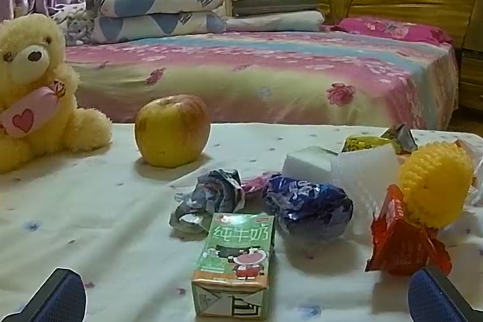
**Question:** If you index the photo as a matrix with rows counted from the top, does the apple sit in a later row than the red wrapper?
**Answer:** no

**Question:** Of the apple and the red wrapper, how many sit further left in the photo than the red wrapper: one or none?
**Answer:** one

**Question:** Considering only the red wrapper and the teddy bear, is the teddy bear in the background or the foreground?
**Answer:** the background

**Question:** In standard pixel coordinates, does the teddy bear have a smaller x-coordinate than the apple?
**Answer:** yes

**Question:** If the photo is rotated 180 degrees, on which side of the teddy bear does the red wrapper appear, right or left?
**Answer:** left

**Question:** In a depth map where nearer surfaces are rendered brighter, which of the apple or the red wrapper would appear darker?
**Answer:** the apple

